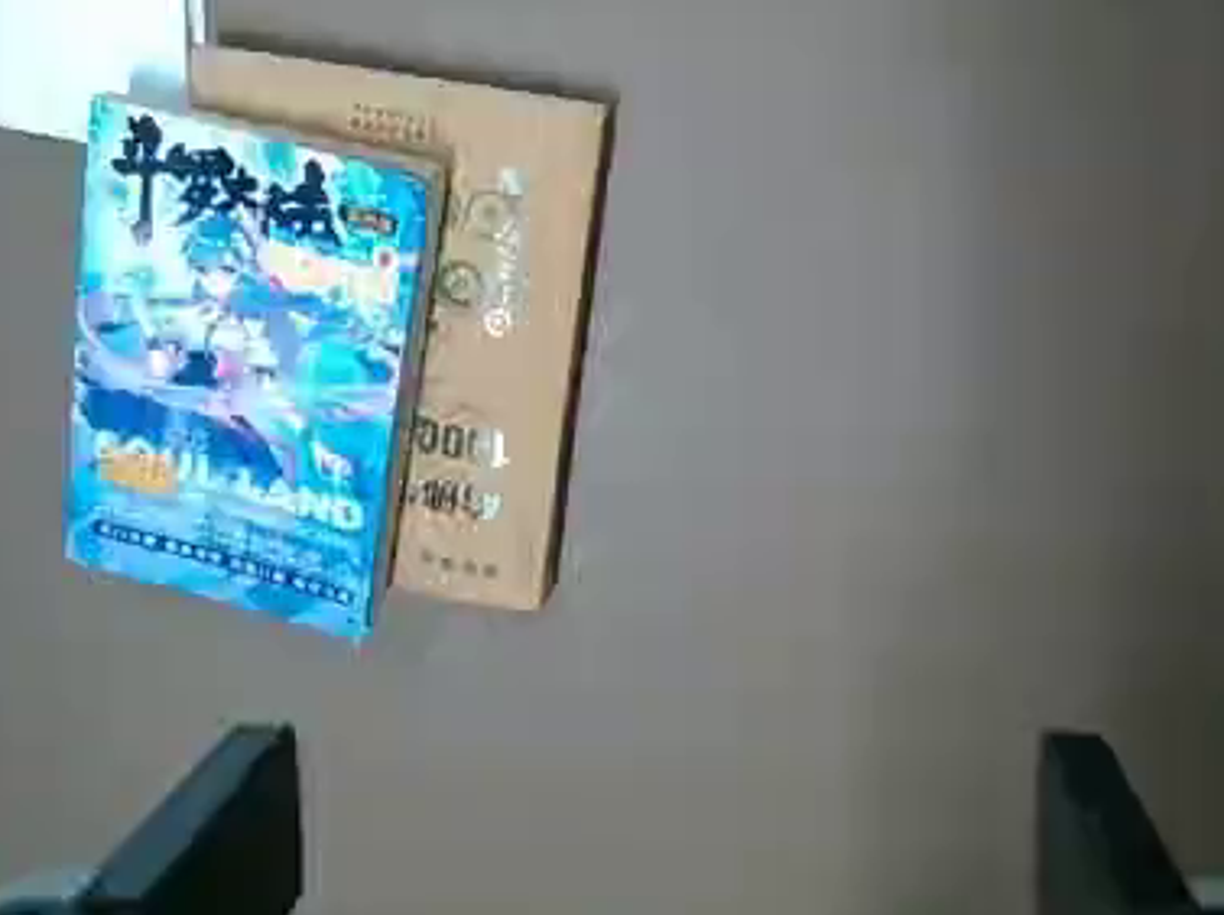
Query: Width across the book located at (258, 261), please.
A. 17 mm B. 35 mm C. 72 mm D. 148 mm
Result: D. 148 mm
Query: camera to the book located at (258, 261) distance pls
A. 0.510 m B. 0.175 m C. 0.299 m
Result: A. 0.510 m
